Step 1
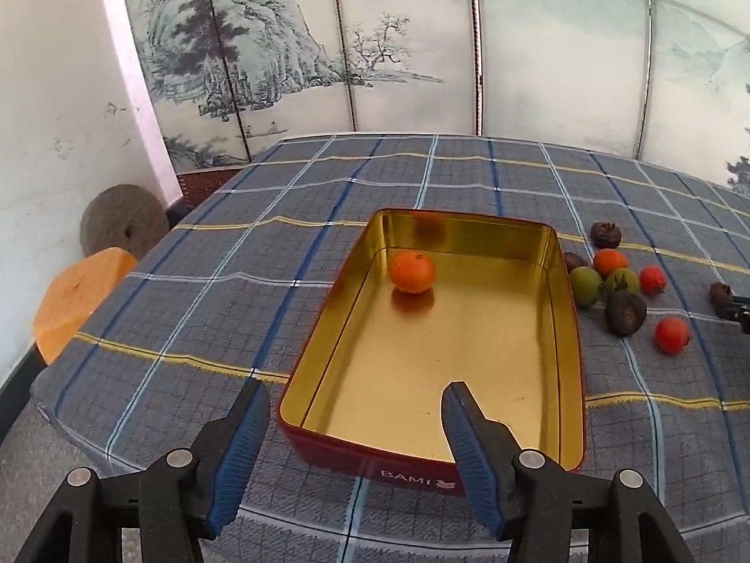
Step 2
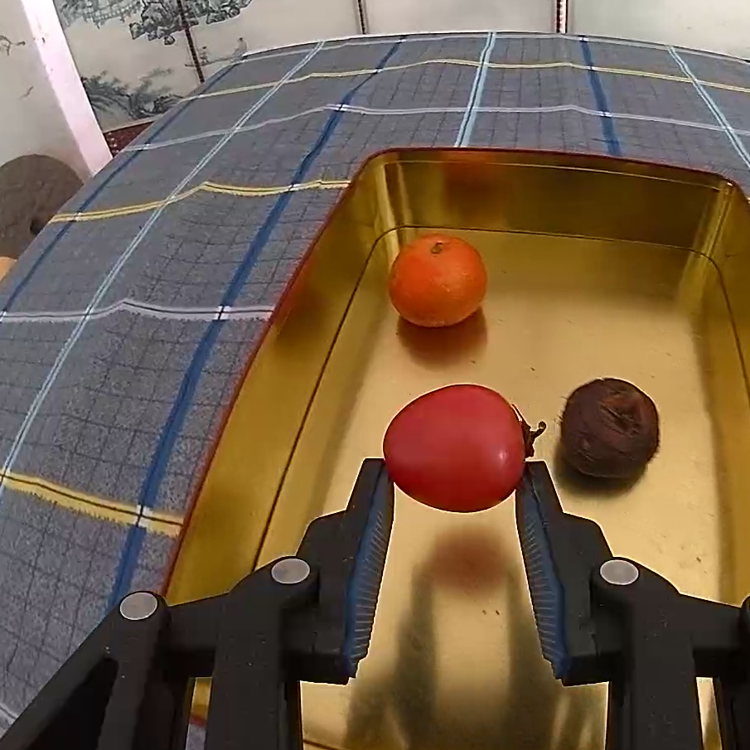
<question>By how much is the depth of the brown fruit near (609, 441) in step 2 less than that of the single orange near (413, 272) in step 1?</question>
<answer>14.7cm</answer>
